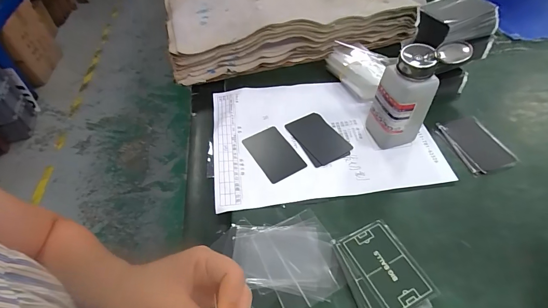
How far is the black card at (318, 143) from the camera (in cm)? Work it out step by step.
Opposite edges: (302, 117), (336, 159)
Actual span: about 7.6 cm
Span in the image = sqrt((336 - 302)^2 + (159 - 117)^2) = 54 px
Focal length: about 310 px
Distance = focal length * actual span / span in the image = 310 * 7.6 / 54 = 43.6 cm
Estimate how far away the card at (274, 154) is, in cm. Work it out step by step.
Opposite edges: (258, 132), (290, 175)
Actual span: about 7.3 cm
Span in the image = sqrt((290 - 258)^2 + (175 - 132)^2) = 54 px
Distance = focal length * actual span / span in the image = 310 * 7.3 / 54 = 41.9 cm
